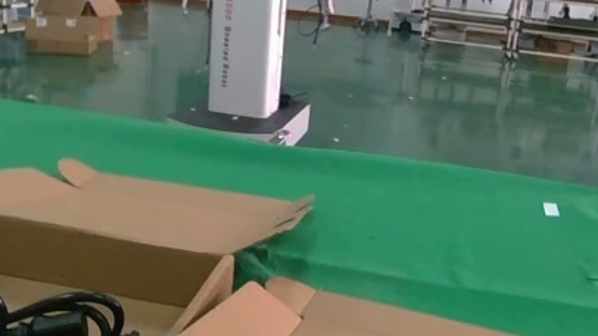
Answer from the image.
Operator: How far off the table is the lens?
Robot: The camera is at 27.6 cm.
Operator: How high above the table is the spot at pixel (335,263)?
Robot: Its height is 0.0 cm.
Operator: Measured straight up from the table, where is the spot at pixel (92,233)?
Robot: It's 4.5 cm up.
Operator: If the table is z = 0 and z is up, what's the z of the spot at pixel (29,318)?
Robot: It's 3.4 cm up.
